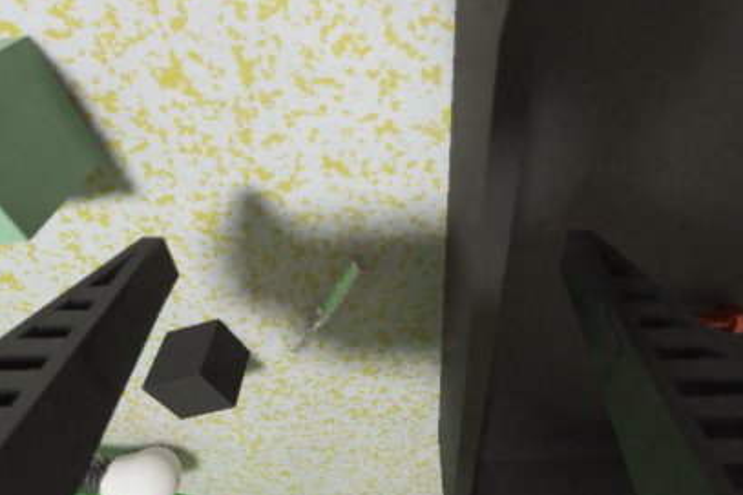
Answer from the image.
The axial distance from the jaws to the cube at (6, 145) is 0.5 inches.
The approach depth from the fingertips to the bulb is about 0.8 inches.
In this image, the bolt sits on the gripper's right.
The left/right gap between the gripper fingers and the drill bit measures 0.7 inches left.
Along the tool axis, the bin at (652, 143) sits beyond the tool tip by 1.6 inches.
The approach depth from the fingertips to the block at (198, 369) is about 0.7 inches.
